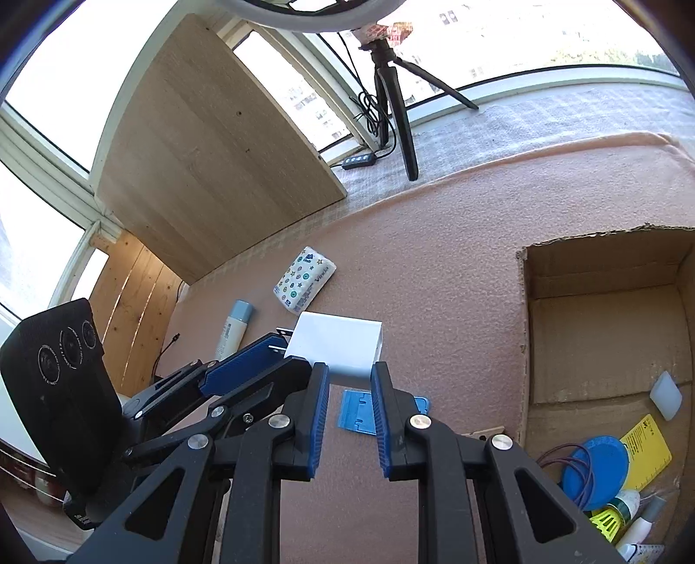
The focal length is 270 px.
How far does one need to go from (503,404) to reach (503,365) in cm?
3.0

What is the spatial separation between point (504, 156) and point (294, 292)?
303 mm

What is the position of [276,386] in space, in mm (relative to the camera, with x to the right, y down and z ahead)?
(-33, 38, 112)

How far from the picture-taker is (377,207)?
33.2 cm

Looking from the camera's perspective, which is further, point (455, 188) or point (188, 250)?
point (188, 250)

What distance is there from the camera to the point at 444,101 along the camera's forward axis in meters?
0.342

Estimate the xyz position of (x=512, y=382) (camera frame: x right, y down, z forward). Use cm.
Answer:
(11.8, 5.9, 16.0)

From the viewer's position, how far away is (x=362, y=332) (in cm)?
13.4

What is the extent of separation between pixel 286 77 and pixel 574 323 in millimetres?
515

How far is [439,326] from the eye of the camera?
215 mm

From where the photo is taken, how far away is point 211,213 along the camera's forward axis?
17.74 inches

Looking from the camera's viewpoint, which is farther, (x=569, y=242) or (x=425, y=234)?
(x=425, y=234)

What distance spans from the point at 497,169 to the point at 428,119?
20.3 centimetres

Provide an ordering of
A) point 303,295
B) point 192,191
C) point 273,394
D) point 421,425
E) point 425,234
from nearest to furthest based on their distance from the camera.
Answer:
point 421,425
point 273,394
point 425,234
point 303,295
point 192,191

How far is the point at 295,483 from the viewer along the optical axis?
0.220 m

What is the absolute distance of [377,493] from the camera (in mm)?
176

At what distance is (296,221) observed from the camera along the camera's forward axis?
445mm
